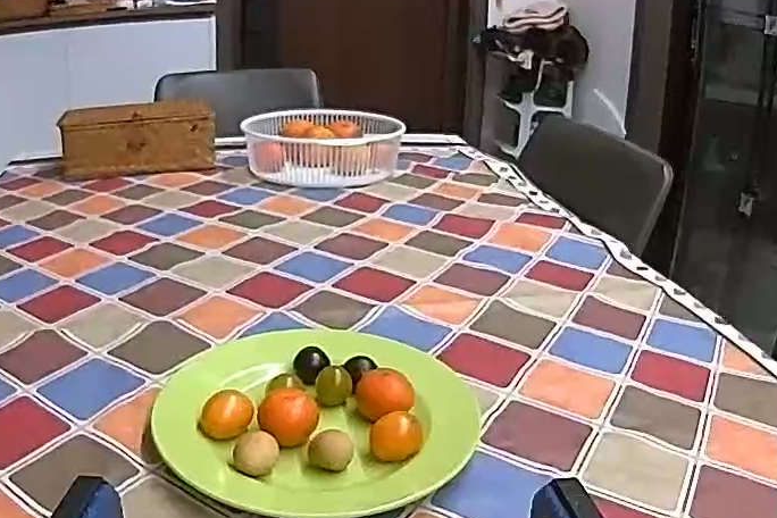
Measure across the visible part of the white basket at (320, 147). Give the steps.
Physical size ≈ 23.8 cm
Edges: (243, 140), (399, 152)
Size in the image = √((399 − 243)² + (152 − 140)²) = 156 px
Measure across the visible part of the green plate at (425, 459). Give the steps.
Physical size ≈ 22.2 cm
Edges: (145, 424), (481, 424)
Size in the image = 481 − 145 = 336 px
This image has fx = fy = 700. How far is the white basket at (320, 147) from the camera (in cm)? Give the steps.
Distance from the camera = focal length × physical size ÷ size in the image = 700 × 23.8 ÷ 156 = 106.8 cm
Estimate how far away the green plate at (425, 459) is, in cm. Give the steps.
Distance from the camera = focal length × physical size ÷ size in the image = 700 × 22.2 ÷ 336 = 46.2 cm
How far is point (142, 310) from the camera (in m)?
0.641
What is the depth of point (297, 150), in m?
1.011
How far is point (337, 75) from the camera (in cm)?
254.6
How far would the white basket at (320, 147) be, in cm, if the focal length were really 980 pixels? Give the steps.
Distance from the camera = focal length × physical size ÷ size in the image = 980 × 23.8 ÷ 156 = 149.5 cm
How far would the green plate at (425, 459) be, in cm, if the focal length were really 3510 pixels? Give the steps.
Distance from the camera = focal length × physical size ÷ size in the image = 3510 × 22.2 ÷ 336 = 231.9 cm
